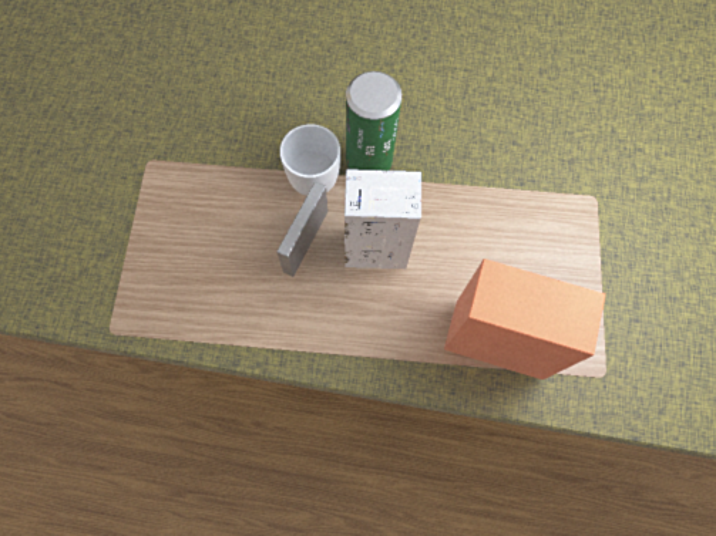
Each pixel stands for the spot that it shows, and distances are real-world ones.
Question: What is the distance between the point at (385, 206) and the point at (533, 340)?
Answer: Roughly 168 mm.

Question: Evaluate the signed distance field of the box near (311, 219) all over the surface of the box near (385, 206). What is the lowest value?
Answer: Roughly 27 mm.

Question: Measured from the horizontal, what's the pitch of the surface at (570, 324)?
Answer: Roughly 0°.

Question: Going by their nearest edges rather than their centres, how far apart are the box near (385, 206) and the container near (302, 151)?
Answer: Roughly 46 mm.

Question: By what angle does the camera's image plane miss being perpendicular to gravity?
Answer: Roughly 19°.

